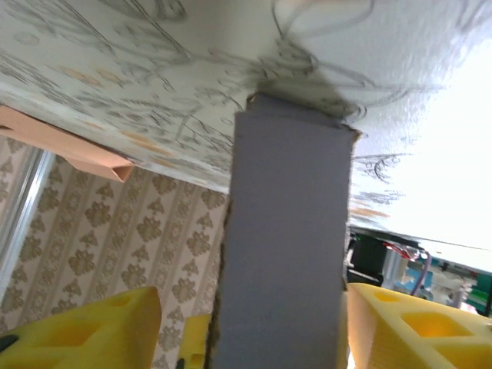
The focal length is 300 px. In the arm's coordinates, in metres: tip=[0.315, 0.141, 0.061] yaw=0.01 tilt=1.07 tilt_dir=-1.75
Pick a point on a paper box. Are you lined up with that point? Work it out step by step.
Paper box: pixel (288, 254)
Where the gripper would land if it went straight down: (304, 135)
Error right in the picture ≈ 0.002 m
Error up in the picture ≈ 0.025 m, after correcting for the viewing angle (in raw pixels, the point is below the landing spot)
Picture right, in the arm's axes = (cos(yaw), sin(yaw)) = (cos(0.01), sin(0.01)) = (1.000, 0.010)
Picture up, in the arm's axes = (-sin(yaw), cos(yaw)) = (-0.010, 1.000)
Move = error right * picture right + error up * picture up = 0.002 * (1.000, 0.010) + 0.025 * (-0.010, 1.000) = (0.002, 0.025) m
New position = tip + move = (0.315, 0.141) + (0.002, 0.025) = (0.317, 0.166) m
Length of the move = sqrt(0.002^2 + 0.025^2) = 0.025 m
Lined up (within 0.02 m)? 0.025 >= 0.02, so no
